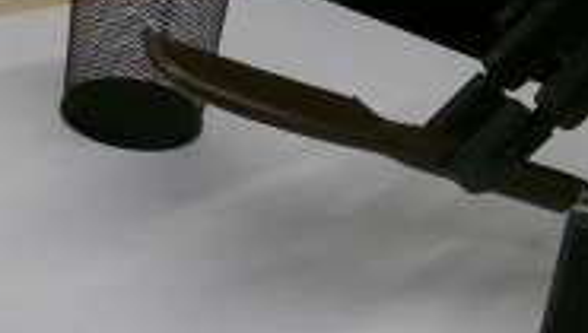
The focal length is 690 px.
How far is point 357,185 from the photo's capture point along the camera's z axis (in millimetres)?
395

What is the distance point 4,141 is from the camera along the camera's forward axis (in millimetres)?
341

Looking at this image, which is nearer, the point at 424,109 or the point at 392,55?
the point at 424,109

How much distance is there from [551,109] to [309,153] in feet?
0.51

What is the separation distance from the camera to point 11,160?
326 mm

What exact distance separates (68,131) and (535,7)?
9.13 inches

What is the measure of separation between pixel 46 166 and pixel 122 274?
0.09 meters

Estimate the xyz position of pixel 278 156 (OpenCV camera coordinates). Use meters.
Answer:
(-0.010, -0.005, 0.402)

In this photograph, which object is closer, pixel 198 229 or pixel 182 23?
pixel 198 229

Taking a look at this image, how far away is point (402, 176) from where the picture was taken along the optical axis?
421mm

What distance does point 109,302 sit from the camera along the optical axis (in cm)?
25.5

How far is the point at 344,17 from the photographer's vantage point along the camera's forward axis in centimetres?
69.9

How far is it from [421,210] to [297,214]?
7.6 centimetres

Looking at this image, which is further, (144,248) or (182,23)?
(182,23)

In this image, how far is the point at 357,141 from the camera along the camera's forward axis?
280 millimetres

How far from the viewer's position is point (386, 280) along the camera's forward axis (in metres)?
0.32

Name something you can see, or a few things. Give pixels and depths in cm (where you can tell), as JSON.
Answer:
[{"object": "comb", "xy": [316, 115], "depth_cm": 27.0}, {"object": "mesh cup", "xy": [141, 23]}]

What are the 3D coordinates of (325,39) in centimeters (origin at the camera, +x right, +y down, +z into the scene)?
(2.4, -10.8, 62.3)
